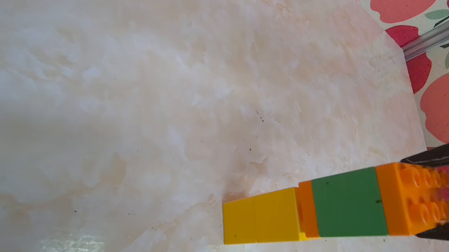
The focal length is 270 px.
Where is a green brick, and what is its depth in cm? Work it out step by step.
Pixel: (346, 194)
Edges: (316, 211), (381, 200)
Apparent span = √((381 - 316)² + (211 - 200)²) = 66 px
Actual span ≈ 3.6 cm
Distance = focal length · actual span / apparent span = 270 · 3.6 / 66 = 14.7 cm
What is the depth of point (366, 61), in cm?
54.8
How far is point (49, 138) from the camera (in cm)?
15.9
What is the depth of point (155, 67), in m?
0.218
